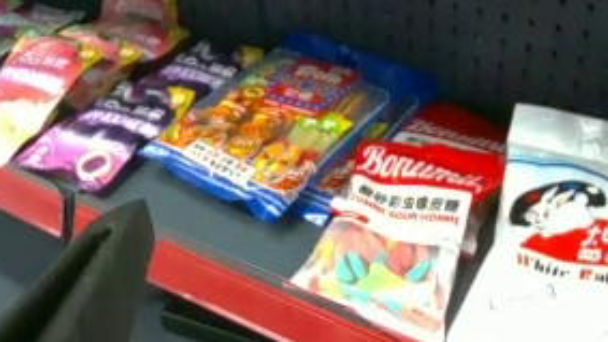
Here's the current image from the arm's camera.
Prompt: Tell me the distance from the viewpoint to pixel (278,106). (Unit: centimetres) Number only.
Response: 68.0

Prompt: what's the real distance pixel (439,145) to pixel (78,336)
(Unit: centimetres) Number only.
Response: 52.4

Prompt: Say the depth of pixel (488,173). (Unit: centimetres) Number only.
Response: 56.5

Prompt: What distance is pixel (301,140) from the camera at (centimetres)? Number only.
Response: 64.2

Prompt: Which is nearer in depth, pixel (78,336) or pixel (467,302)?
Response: pixel (78,336)

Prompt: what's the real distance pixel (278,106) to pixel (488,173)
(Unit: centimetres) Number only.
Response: 21.5

